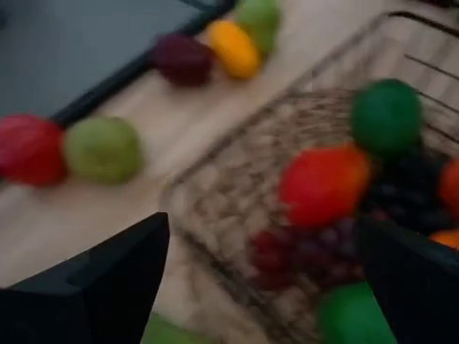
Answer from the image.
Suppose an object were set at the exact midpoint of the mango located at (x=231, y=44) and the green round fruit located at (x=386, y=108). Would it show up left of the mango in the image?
No
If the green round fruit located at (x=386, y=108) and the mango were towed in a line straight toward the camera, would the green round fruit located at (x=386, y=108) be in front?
Yes
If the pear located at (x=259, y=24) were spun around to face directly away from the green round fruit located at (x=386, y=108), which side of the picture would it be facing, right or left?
Left
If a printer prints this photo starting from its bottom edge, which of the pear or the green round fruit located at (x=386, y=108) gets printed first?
The green round fruit
